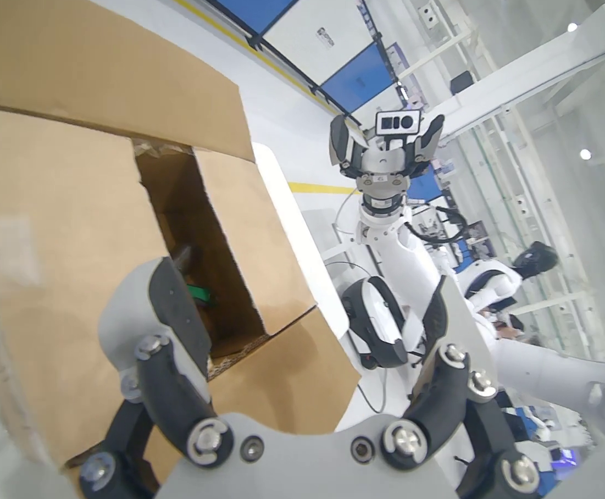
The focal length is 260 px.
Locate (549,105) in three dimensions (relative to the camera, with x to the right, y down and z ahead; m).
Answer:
(5.064, -2.988, 5.030)

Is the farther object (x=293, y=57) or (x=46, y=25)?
(x=293, y=57)

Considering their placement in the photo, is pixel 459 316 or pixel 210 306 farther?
pixel 210 306

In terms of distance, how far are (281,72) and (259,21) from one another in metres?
0.623

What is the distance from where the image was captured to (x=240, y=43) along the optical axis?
2.483 m

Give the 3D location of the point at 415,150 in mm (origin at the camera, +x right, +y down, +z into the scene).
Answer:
(137, -120, 321)

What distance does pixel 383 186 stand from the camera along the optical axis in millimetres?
362

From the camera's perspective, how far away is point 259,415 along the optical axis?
0.217 m

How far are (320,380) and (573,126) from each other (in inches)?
292.24

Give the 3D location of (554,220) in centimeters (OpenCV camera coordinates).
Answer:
(542.1, -64.8, 530.6)

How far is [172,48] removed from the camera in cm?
29.7

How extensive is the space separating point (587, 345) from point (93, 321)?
27.012 feet

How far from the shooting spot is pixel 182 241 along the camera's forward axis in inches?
16.39

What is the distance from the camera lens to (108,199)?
20.5cm

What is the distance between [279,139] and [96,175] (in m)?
2.407

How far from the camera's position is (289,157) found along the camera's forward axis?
2.460 meters

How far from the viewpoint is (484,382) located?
0.246 feet

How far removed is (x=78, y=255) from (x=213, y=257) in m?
0.228

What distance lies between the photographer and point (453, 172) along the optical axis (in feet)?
19.721

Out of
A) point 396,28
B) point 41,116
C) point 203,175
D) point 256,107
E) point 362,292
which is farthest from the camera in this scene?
point 396,28

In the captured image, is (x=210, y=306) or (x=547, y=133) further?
(x=547, y=133)

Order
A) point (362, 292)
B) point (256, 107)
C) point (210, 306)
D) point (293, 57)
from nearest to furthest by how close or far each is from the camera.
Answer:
1. point (210, 306)
2. point (362, 292)
3. point (256, 107)
4. point (293, 57)

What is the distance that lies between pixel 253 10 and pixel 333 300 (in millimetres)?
2857
